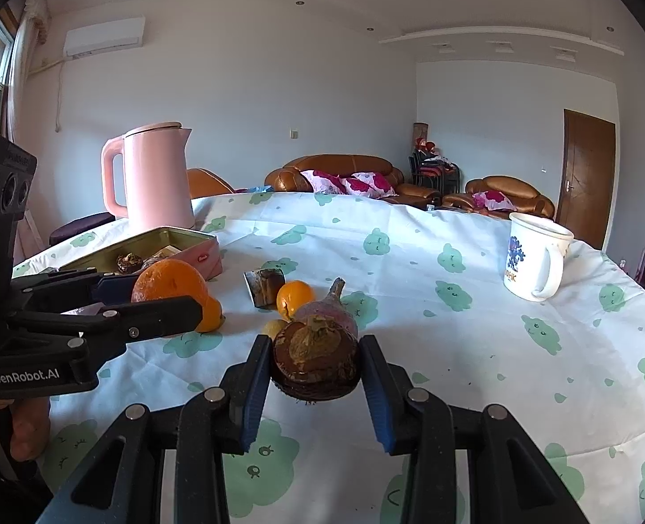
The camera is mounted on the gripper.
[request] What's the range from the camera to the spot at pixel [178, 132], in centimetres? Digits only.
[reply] 41.5
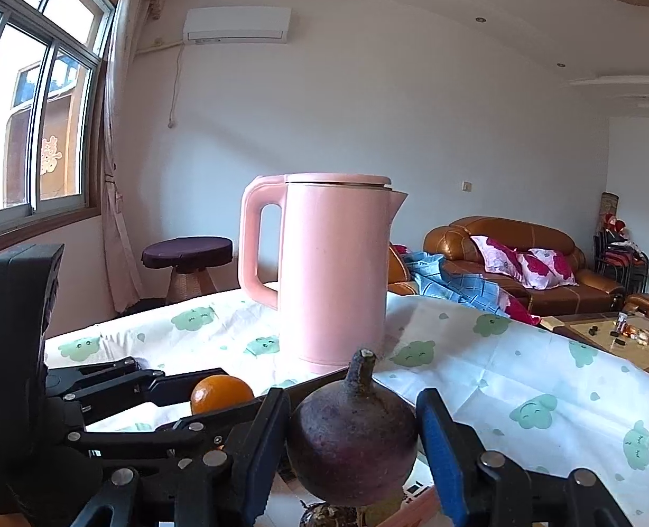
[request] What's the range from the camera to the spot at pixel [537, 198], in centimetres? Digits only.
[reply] 293.4
